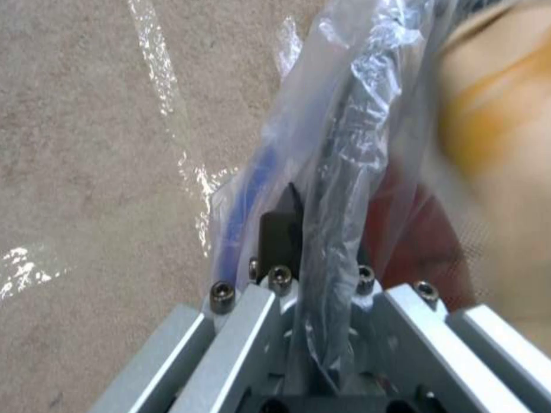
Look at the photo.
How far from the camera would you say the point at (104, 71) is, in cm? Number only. 44.4
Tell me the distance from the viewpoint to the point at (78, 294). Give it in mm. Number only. 365
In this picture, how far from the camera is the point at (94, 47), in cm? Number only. 44.7
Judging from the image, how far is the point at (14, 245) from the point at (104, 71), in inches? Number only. 8.7
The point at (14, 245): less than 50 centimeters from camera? yep
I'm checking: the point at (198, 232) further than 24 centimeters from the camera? yep
